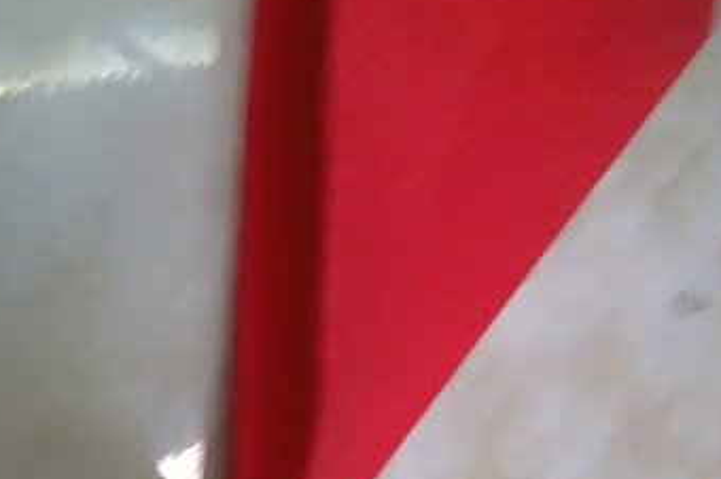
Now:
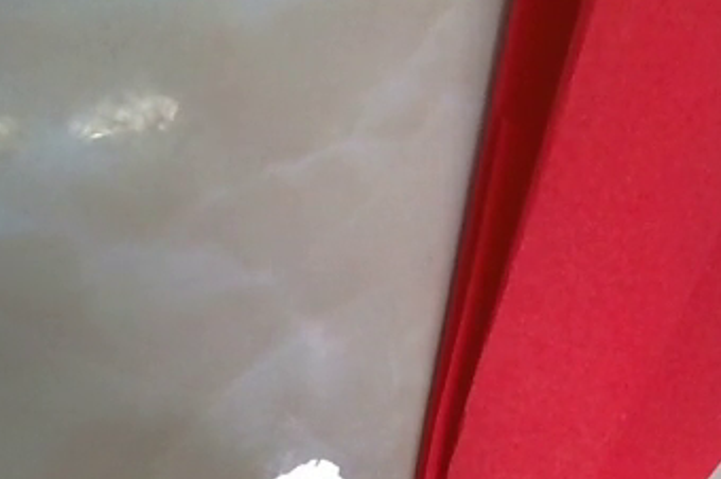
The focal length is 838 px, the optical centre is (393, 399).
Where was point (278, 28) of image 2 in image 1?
out of view
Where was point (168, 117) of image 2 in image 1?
out of view
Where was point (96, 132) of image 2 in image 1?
out of view
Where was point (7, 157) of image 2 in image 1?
out of view
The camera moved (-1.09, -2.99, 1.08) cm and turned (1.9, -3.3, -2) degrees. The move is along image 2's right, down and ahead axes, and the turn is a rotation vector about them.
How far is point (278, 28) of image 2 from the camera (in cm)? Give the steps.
Match in image 1: out of view, so can't triangulate
Estimated depth ≈ 6.7 cm
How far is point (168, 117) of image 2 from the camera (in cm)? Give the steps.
Match in image 1: out of view, so can't triangulate
Estimated depth ≈ 6.3 cm
